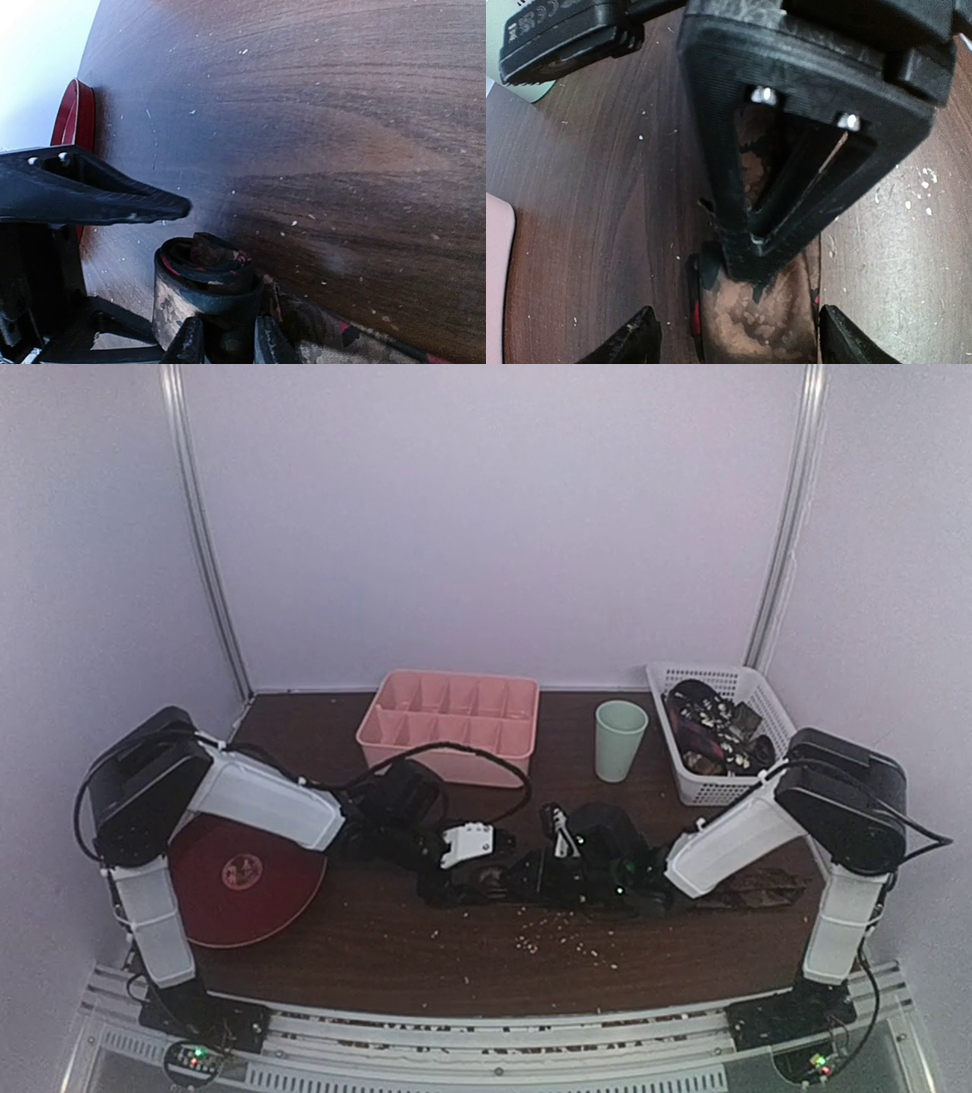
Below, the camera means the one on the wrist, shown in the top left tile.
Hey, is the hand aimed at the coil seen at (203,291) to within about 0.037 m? Yes
